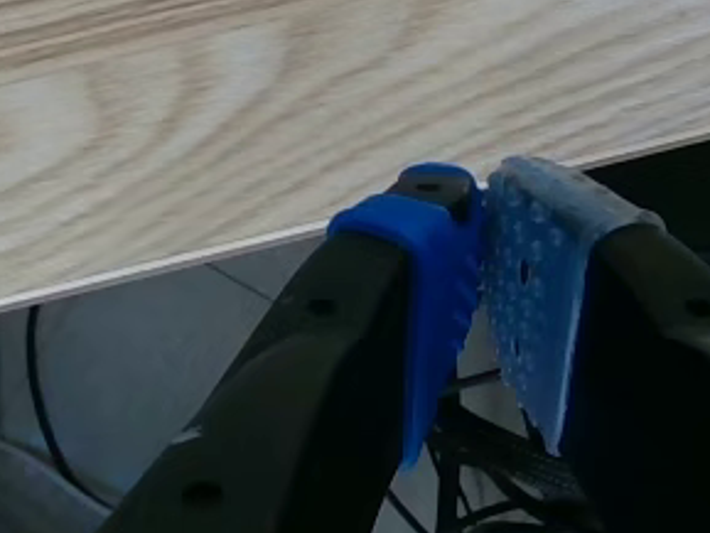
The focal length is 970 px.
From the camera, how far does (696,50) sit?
0.149 m

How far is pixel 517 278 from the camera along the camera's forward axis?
0.390 feet

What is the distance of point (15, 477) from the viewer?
37.11 inches

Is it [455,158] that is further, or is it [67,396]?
[67,396]

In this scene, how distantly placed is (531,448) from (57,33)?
10.94 inches

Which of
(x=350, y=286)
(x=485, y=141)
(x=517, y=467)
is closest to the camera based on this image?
(x=350, y=286)

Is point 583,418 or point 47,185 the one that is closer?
point 583,418

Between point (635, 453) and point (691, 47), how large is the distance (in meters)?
0.080

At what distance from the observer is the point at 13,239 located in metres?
0.158

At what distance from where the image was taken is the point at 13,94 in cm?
15.8

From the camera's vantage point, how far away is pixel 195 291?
0.927m

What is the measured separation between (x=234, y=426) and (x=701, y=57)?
0.107m

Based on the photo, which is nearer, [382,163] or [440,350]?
[440,350]

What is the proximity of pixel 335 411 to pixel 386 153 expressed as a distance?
0.078 metres

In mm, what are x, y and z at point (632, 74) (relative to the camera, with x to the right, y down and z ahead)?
(44, -31, 150)

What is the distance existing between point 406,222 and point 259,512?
1.78 inches

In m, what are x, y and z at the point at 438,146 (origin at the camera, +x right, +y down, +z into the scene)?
(0.013, -0.019, 0.153)

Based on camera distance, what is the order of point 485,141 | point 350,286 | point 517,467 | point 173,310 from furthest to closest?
point 173,310 → point 517,467 → point 485,141 → point 350,286

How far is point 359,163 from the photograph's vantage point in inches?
6.04

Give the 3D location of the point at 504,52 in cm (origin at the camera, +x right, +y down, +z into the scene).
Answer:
(2.4, -3.4, 15.2)

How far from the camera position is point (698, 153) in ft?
1.240

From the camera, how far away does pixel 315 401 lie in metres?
0.079

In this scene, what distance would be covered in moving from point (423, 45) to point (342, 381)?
0.273ft
